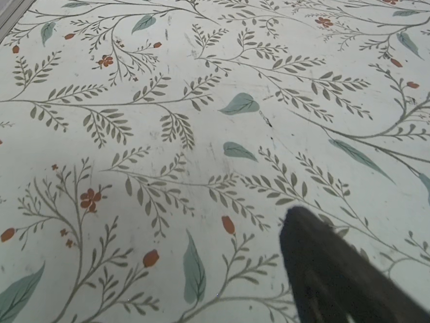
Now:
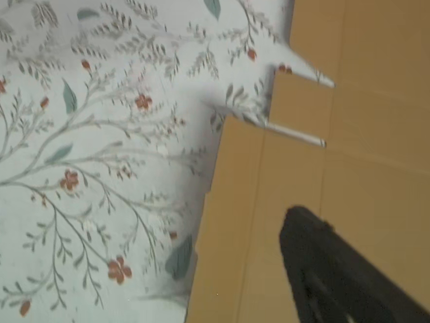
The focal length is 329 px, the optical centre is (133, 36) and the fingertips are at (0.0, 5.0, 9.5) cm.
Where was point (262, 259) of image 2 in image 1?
out of view
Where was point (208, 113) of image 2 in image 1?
out of view
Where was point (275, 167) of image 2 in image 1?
out of view
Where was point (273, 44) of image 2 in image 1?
out of view
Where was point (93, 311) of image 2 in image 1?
out of view
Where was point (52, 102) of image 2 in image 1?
[163, 264]
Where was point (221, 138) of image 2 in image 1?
out of view
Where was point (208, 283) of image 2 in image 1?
out of view
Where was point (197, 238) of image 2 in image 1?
out of view
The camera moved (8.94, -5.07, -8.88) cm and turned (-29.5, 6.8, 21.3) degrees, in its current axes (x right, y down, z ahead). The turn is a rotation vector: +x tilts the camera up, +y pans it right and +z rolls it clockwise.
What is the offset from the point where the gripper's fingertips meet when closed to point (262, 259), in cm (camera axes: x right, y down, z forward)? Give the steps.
Match in image 1: out of view, so can't triangulate
Estimated depth ≈ 25.1 cm
Right of the camera ≈ 10.0 cm
Down from the camera ≈ 16.0 cm
Offset = (right, down, depth) - fingertips = (10.0, 16.0, 25.1) - (0.0, 5.0, 9.5) = (10.0, 11.0, 15.6) cm
Would the fingertips close on that exact spot? no
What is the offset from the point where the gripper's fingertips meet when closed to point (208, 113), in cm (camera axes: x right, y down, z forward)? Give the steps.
Match in image 1: out of view, so can't triangulate
Estimated depth ≈ 28.4 cm
Right of the camera ≈ 6.6 cm
Down from the camera ≈ 6.3 cm
Offset = (right, down, depth) - fingertips = (6.6, 6.3, 28.4) - (0.0, 5.0, 9.5) = (6.6, 1.3, 18.9) cm
Would the fingertips close on that exact spot? no
